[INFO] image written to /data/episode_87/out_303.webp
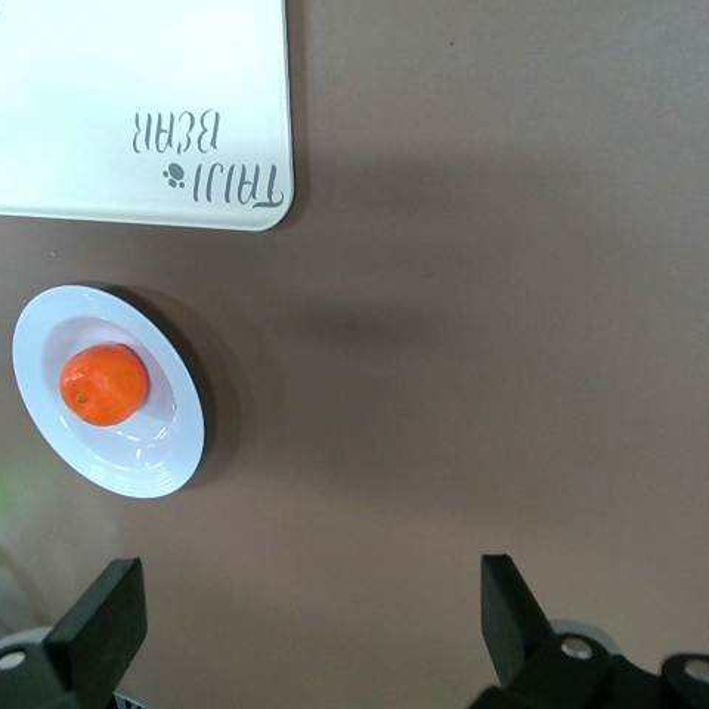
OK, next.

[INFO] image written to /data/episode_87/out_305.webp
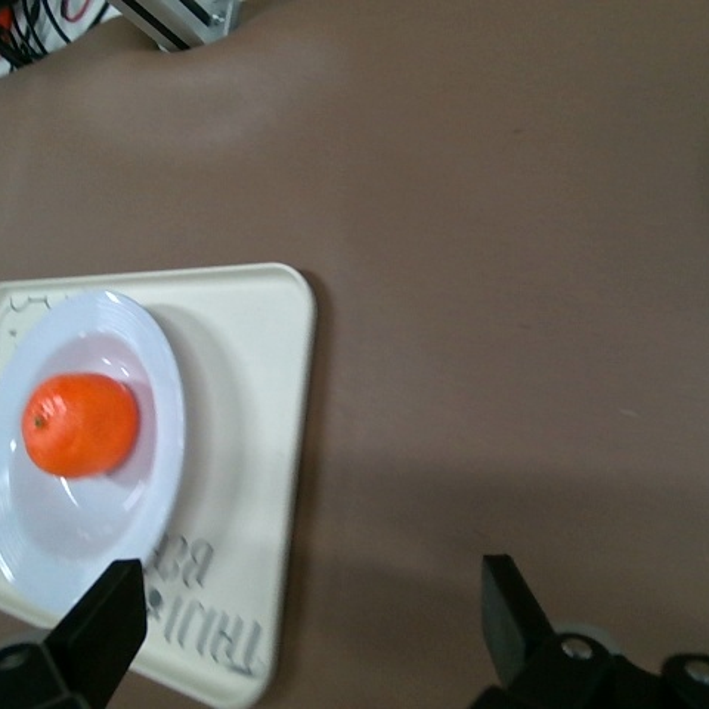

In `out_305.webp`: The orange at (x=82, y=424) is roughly 74 millimetres across.
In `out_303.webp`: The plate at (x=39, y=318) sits 522 millimetres from the camera.
